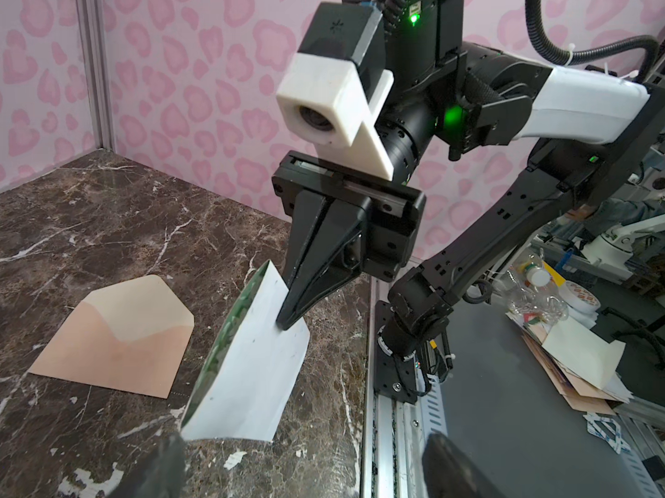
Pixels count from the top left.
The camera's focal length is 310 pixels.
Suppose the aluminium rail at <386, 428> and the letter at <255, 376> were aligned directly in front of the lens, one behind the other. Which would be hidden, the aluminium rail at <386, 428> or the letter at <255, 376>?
The aluminium rail.
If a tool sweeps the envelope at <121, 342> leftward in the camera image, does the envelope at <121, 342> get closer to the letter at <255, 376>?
No.
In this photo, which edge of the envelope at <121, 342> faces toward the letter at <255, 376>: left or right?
Right.
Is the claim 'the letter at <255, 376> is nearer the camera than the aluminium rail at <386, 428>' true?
Yes.
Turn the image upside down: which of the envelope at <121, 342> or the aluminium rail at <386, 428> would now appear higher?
The aluminium rail.
